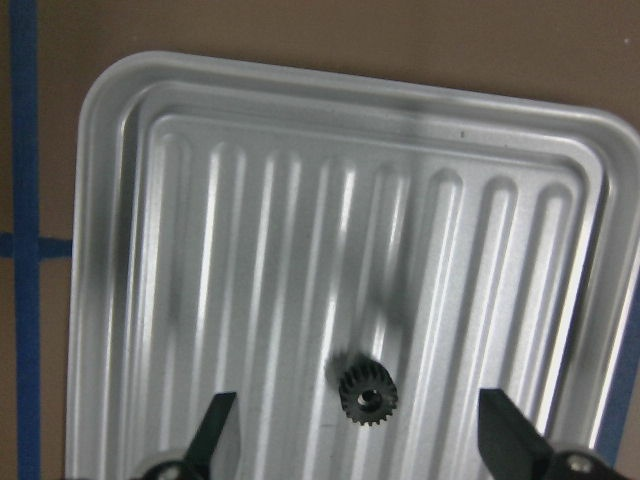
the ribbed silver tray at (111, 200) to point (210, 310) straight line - 55 mm
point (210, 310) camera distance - 180 mm
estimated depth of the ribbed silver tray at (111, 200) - 170 mm
